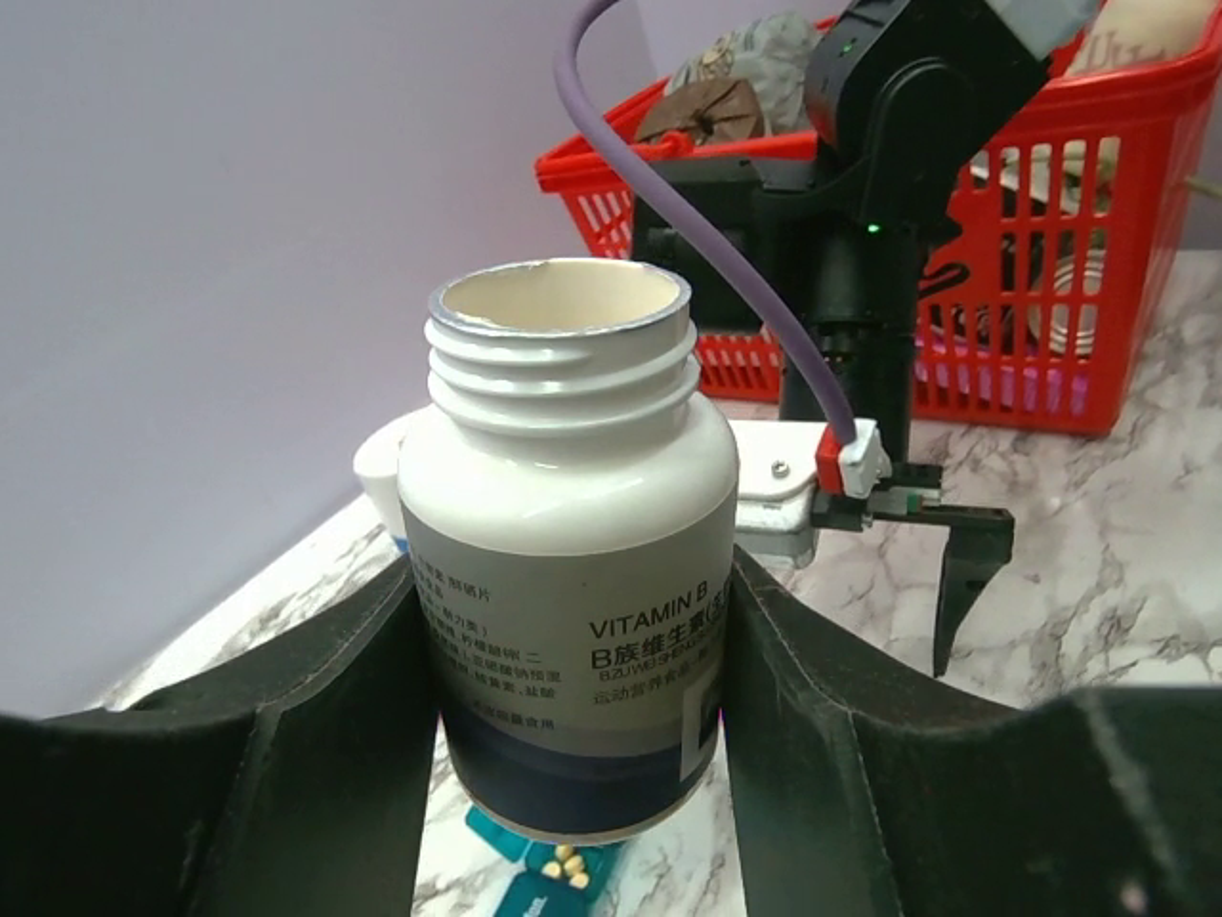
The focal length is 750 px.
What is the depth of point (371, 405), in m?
0.771
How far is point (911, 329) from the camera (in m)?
0.310
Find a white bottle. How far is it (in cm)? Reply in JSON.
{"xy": [569, 467], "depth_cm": 9.3}
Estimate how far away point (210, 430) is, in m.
0.665
